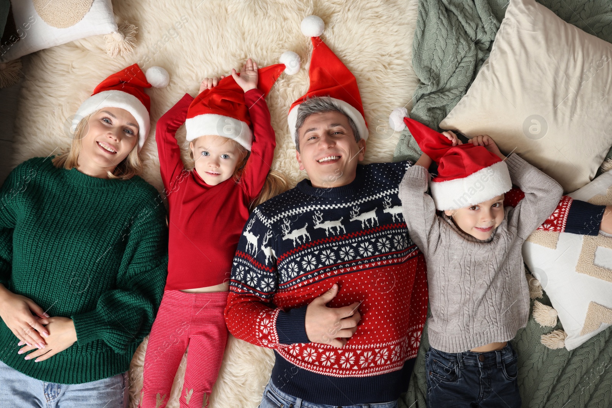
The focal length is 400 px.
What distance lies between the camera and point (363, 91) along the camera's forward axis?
1.80 m

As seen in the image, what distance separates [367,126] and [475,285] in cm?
81

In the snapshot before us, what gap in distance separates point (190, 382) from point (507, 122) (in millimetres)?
1692

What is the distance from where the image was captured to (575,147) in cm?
161

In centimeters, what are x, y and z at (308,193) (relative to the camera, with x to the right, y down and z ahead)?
(1, -4, 163)

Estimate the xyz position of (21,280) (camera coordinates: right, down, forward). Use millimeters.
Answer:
(-1146, 309, 1591)

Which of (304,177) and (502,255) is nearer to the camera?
(502,255)

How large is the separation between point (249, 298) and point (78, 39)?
4.50ft

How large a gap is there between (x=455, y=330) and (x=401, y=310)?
0.81 ft

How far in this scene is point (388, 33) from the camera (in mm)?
1763

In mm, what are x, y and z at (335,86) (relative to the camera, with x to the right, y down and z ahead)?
(130, -514, 1729)

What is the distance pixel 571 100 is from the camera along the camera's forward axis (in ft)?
5.20

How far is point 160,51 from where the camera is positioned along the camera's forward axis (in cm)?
180

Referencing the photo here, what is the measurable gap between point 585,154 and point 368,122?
893 millimetres

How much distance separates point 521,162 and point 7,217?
6.94 ft

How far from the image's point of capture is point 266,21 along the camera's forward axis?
5.78ft

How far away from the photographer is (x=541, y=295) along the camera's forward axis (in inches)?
68.1

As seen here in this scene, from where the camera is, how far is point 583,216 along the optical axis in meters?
1.56

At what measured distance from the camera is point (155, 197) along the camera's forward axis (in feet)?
5.71
